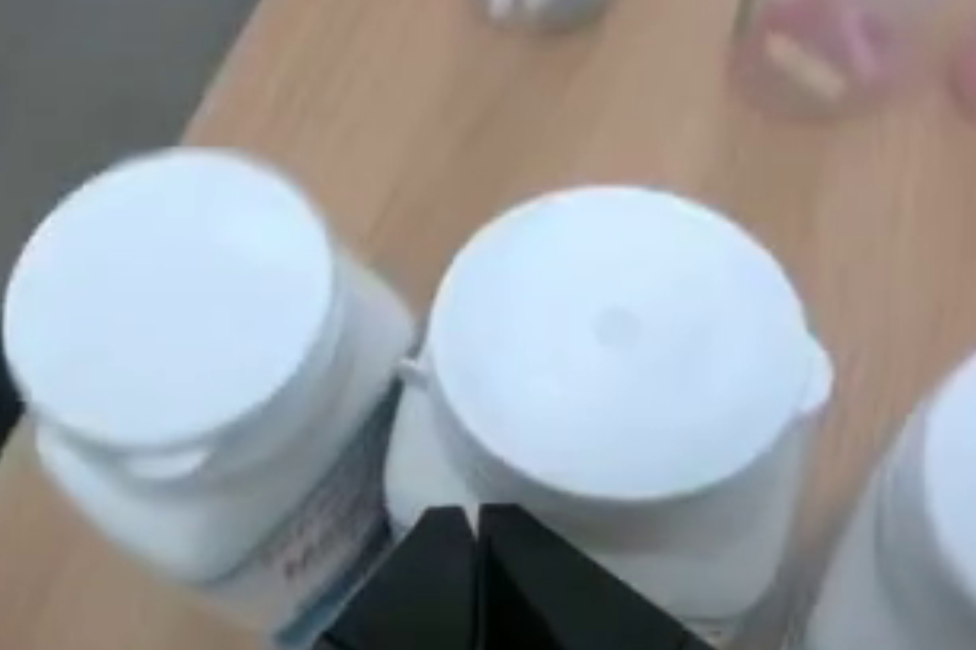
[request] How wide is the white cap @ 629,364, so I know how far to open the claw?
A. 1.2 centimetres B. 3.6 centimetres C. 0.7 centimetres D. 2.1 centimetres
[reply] B
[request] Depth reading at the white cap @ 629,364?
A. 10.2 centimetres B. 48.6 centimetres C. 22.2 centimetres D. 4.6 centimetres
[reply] A
